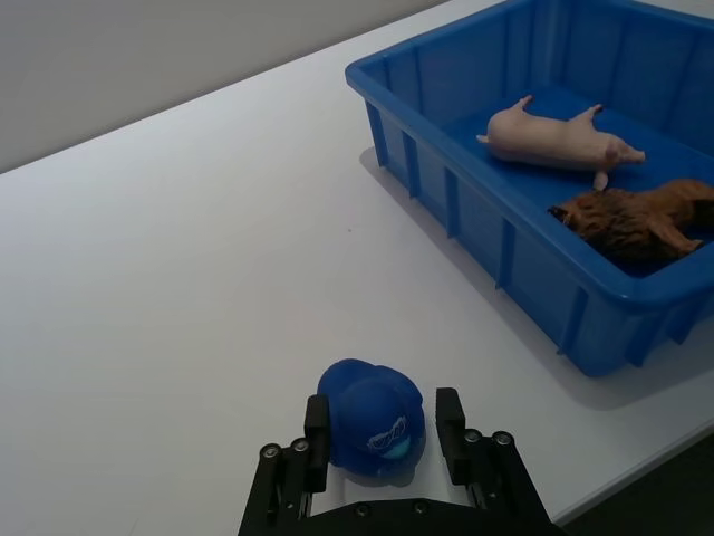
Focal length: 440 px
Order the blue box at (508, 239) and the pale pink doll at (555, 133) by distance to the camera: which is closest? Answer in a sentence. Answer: Pretty sure it's the blue box.
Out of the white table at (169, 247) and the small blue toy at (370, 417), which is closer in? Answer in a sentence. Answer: The closer one is the small blue toy.
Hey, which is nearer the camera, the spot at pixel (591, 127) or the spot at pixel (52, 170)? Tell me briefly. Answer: The spot at pixel (591, 127), by the look of it.
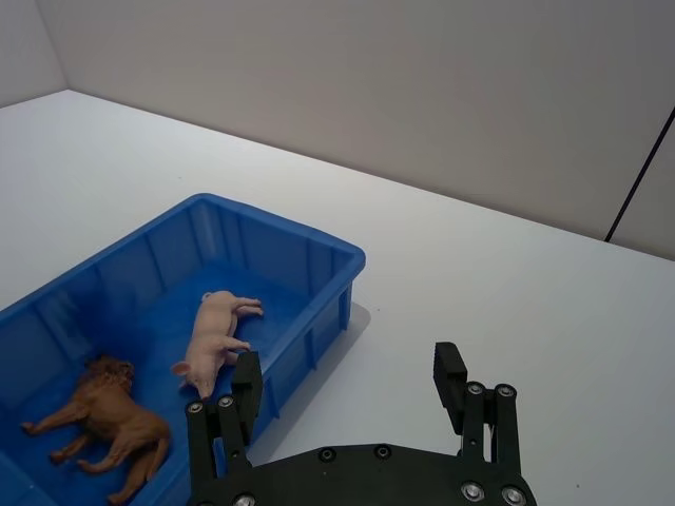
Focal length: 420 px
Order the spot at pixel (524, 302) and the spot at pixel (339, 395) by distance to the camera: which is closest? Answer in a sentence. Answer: Pretty sure it's the spot at pixel (339, 395).
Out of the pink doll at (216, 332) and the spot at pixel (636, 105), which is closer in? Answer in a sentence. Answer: The closer one is the pink doll at (216, 332).
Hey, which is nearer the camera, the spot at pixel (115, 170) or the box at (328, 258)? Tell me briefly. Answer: The box at (328, 258), by the look of it.
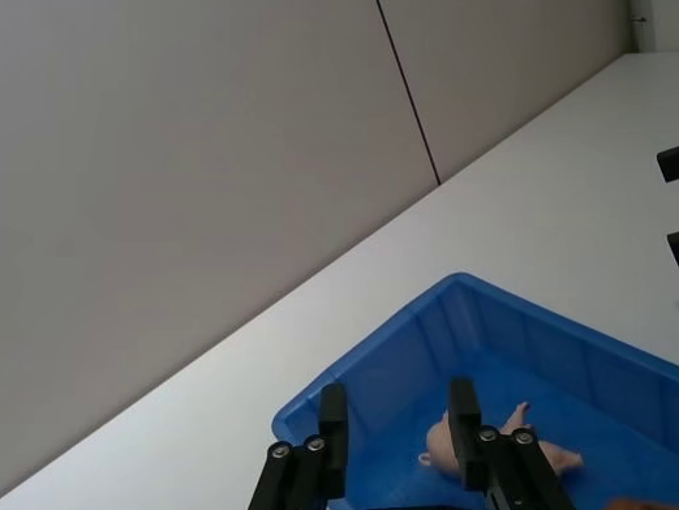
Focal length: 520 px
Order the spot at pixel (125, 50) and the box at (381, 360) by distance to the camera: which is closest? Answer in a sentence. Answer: Pretty sure it's the box at (381, 360).
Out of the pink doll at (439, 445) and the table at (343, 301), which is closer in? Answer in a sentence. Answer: The closer one is the pink doll.
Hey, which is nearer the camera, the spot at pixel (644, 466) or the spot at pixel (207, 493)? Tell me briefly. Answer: The spot at pixel (644, 466), by the look of it.
